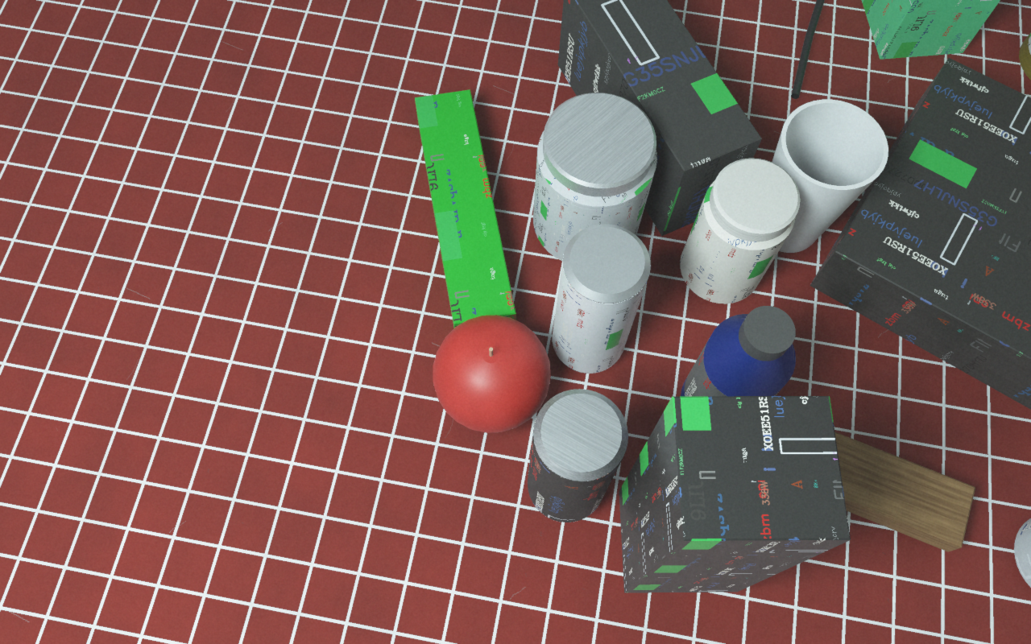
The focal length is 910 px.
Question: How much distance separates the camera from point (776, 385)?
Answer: ~55.6 cm

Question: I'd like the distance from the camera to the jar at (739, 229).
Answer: ~58.2 cm

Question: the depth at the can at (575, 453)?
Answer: ~50.1 cm

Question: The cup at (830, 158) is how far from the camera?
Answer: ~66.3 cm

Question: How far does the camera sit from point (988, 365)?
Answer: ~64.1 cm

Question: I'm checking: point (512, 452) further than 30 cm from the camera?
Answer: Yep

